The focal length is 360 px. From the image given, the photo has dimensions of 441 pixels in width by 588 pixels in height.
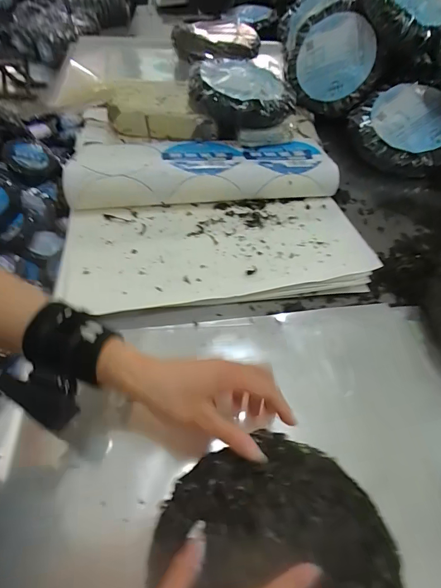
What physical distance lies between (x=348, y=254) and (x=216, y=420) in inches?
12.83

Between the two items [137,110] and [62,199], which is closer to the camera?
[137,110]

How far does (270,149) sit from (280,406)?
0.486 metres

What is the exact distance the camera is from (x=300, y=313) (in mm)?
465

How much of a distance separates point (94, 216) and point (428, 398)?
52.9 cm

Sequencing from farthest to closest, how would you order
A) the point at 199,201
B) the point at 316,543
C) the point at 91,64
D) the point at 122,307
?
the point at 91,64, the point at 199,201, the point at 122,307, the point at 316,543

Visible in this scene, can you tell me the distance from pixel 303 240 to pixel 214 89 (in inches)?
12.12

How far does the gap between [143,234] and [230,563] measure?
430mm

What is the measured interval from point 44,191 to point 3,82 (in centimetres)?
112.5

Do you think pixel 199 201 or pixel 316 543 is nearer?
pixel 316 543

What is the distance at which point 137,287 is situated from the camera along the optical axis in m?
0.496

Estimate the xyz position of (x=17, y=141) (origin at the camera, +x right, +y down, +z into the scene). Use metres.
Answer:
(-0.829, -0.622, 1.454)

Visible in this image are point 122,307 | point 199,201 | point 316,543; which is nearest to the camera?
point 316,543

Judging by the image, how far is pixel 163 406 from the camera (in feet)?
0.976

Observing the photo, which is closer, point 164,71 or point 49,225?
point 164,71

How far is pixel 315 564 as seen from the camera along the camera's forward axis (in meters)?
0.286

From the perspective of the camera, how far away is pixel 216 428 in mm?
304

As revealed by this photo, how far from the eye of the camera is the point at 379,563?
284 mm

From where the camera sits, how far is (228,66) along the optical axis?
0.666m

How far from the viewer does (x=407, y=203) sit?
616 millimetres

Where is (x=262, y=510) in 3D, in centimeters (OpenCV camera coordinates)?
(3.6, 18.7, 30.8)

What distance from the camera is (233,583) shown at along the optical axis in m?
0.272

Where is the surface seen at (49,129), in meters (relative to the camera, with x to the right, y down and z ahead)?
(-0.879, -0.845, 1.828)
